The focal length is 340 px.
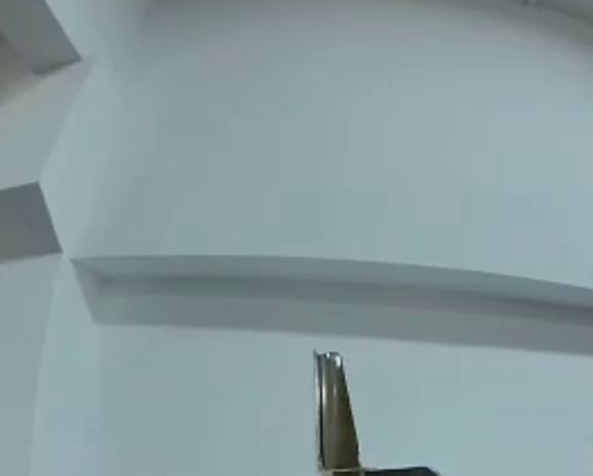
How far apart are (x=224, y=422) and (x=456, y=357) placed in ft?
2.292

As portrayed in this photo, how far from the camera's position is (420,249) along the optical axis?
87.0cm

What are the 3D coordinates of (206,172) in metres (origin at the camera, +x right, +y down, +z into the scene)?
(-0.259, -0.197, 1.036)

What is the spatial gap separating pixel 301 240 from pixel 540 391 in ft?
2.741

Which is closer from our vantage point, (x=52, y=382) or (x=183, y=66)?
(x=52, y=382)

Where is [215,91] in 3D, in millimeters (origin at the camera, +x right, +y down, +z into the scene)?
(-272, -511, 1215)

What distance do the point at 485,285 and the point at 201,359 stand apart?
851 mm

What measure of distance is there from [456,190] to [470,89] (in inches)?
19.11

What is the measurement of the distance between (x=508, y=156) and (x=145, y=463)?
144.9cm

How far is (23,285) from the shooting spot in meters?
0.902

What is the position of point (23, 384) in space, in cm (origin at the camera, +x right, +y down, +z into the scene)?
(-76.9, 33.7, 75.1)

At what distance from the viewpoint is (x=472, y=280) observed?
886mm

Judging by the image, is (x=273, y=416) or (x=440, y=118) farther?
(x=440, y=118)

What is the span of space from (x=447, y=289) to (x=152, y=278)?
91.9 cm

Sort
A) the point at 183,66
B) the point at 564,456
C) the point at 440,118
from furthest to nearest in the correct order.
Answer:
the point at 183,66
the point at 440,118
the point at 564,456

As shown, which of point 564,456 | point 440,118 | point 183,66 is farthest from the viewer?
point 183,66

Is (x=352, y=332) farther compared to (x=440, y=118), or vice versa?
(x=440, y=118)

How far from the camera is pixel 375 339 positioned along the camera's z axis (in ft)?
3.020

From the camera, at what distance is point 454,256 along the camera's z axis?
85.7 cm

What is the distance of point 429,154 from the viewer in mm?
1025

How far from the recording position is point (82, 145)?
1.036 meters

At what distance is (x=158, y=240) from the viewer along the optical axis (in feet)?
3.081

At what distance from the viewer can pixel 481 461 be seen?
719 mm
